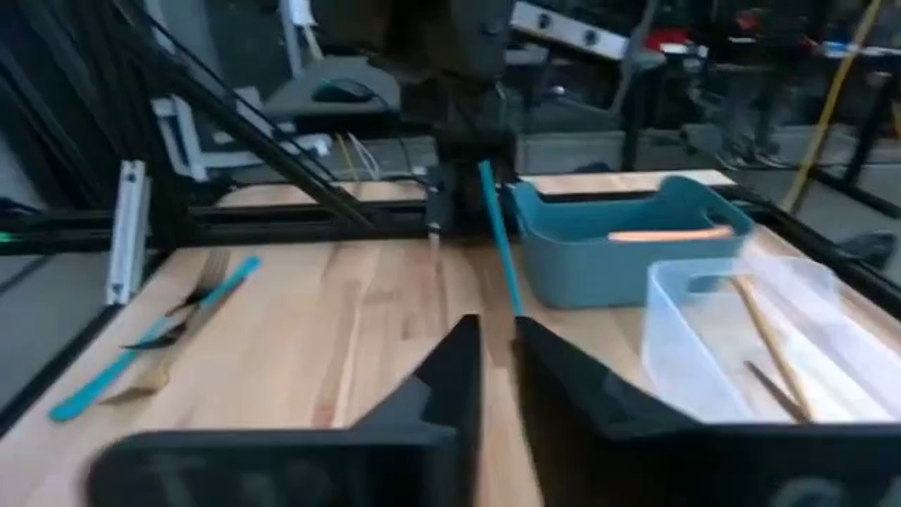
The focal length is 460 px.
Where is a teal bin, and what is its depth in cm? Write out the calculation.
Pixel: (586, 269)
Edge pixels: (522, 247), (746, 236)
Size in the image = sqrt((746 - 522)^2 + (247 - 236)^2) = 224 px
Physical size ≈ 19.3 cm
Distance = focal length * physical size / size in the image = 460 * 19.3 / 224 = 39.6 cm
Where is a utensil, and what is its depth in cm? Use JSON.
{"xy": [151, 380], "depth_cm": 35.8}
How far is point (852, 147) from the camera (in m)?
3.001
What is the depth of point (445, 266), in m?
0.503
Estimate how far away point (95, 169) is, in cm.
221.3
